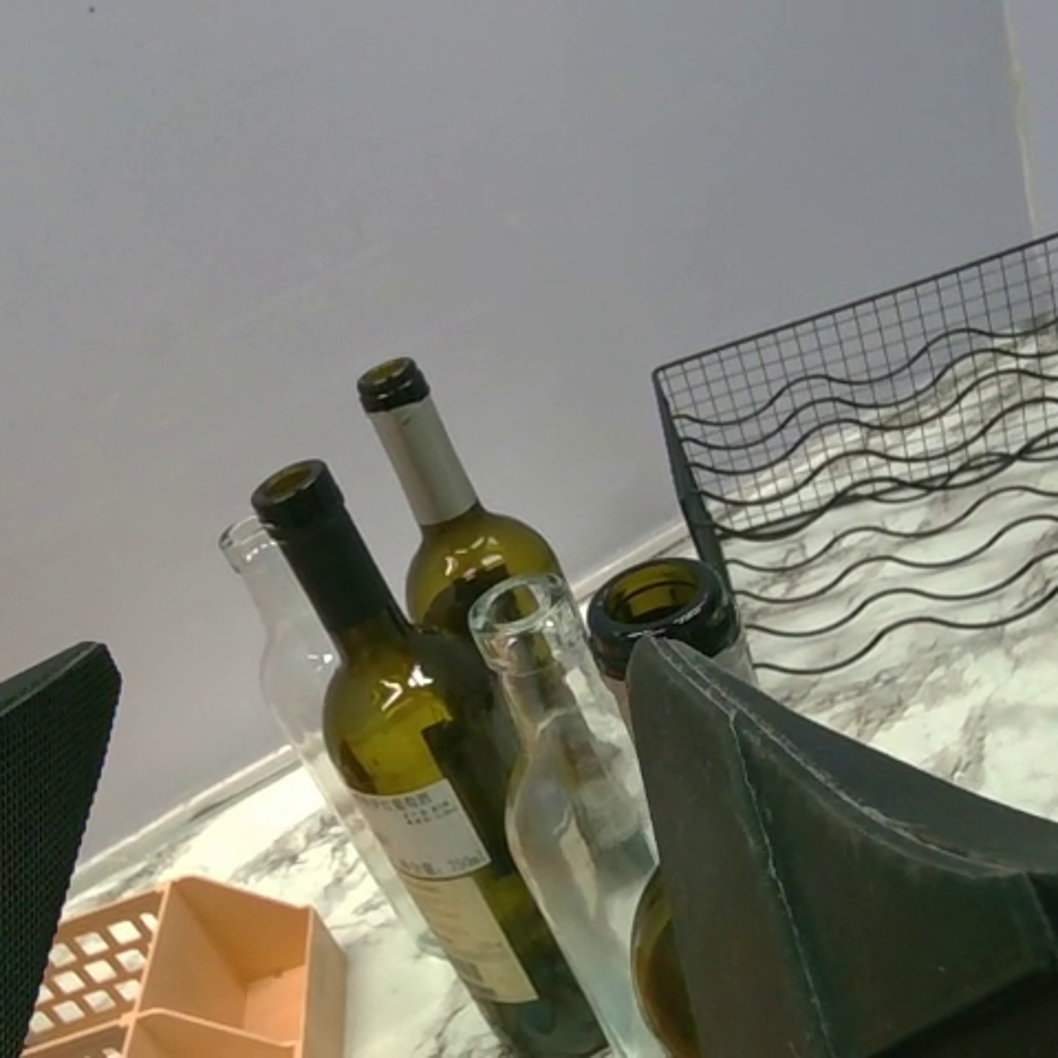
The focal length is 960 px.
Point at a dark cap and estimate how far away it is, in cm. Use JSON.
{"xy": [294, 497], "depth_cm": 32.2}
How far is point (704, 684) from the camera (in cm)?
11.9
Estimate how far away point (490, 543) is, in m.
0.417
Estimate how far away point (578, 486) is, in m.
0.747
